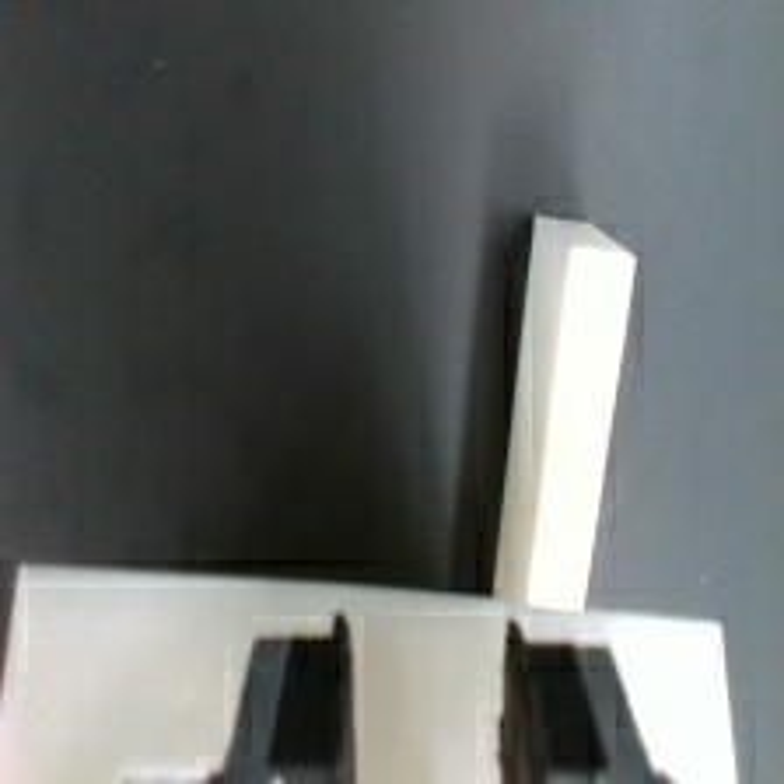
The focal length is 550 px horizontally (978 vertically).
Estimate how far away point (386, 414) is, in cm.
19.7
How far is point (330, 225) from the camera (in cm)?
18.1
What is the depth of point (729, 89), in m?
0.192
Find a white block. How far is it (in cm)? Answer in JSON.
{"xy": [579, 295], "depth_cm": 16.7}
